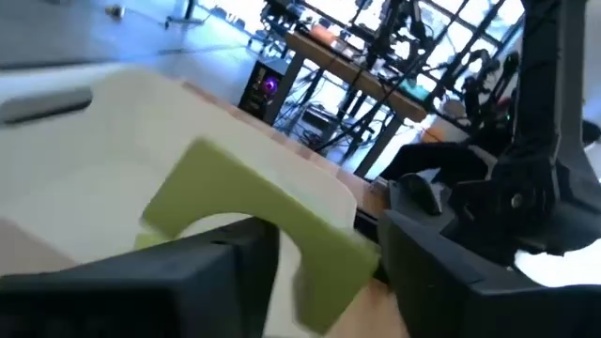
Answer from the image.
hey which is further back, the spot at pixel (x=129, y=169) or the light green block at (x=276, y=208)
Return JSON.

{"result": "spot at pixel (x=129, y=169)"}

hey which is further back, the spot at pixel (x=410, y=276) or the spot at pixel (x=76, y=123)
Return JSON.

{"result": "spot at pixel (x=76, y=123)"}

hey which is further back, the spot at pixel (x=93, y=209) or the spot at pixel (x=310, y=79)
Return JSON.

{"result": "spot at pixel (x=310, y=79)"}

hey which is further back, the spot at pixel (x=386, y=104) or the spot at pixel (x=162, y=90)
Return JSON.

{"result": "spot at pixel (x=386, y=104)"}

